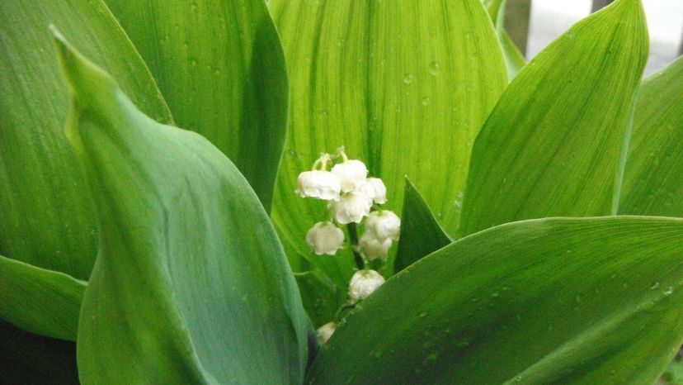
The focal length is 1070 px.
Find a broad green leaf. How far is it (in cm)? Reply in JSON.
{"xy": [417, 230], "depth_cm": 19.1}
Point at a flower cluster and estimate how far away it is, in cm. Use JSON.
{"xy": [348, 206], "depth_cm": 18.9}
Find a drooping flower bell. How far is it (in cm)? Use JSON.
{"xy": [319, 182], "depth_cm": 18.7}
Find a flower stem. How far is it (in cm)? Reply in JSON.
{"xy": [355, 245], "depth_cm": 20.1}
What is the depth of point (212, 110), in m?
0.195
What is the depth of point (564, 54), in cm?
19.4
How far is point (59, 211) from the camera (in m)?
0.183
